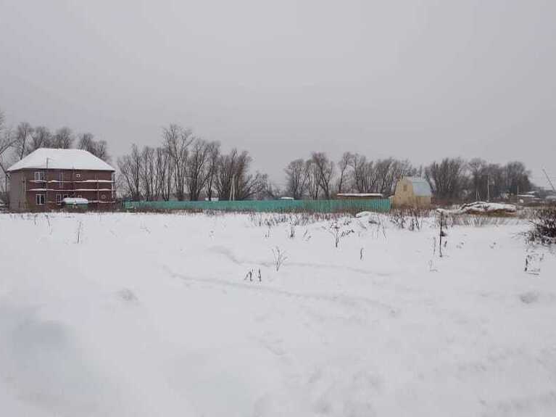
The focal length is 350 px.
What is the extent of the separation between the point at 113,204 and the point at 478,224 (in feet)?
124

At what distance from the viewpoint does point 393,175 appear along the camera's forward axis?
74.0 metres

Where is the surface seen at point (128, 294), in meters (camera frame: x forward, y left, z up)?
(3.82, 1.70, -0.98)

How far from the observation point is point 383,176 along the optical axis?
241 feet

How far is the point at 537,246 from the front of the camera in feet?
22.2

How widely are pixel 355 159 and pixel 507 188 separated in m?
32.1

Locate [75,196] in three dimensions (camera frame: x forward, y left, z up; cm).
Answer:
(4043, 2478, 150)

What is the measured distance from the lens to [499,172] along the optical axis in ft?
255

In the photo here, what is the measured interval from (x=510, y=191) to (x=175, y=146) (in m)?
65.5

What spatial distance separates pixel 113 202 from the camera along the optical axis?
41.9m

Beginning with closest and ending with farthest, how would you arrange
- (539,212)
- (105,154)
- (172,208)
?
1. (539,212)
2. (172,208)
3. (105,154)

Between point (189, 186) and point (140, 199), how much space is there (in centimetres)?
850

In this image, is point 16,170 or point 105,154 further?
point 105,154

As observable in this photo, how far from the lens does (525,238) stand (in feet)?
23.9

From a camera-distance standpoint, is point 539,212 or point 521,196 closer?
point 539,212

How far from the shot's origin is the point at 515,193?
231ft

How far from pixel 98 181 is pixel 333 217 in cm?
3623

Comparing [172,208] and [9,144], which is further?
[9,144]

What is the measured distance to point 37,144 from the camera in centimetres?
4871

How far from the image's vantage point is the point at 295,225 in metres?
11.5

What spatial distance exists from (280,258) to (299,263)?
46 centimetres

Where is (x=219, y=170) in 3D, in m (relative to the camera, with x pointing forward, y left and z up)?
(60.00, 10.38, 6.70)

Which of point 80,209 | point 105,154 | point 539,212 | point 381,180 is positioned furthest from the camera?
point 381,180
